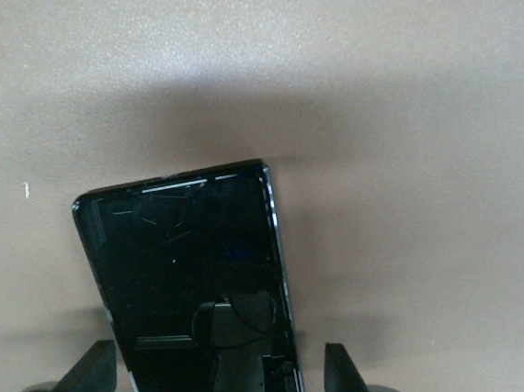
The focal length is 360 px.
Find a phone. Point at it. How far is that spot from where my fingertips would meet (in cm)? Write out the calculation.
Where the fingertips would meet: at (223, 351), depth ~ 16.4 cm
Phone: at (184, 252), depth ~ 12.9 cm
Ahead = object depth - fingertip depth = 12.9 - 16.4 = -3.5 cm
Right of the fingertips ~ -1.2 cm
Down from the fingertips ~ -4.8 cm
Distance = sqrt(ahead**2 + right**2 + down**2) = sqrt((-3.5)**2 + (-1.2)**2 + (-4.8)**2) = 6.1 cm
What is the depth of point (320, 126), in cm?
12.2
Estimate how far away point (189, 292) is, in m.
0.134
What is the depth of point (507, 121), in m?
0.121
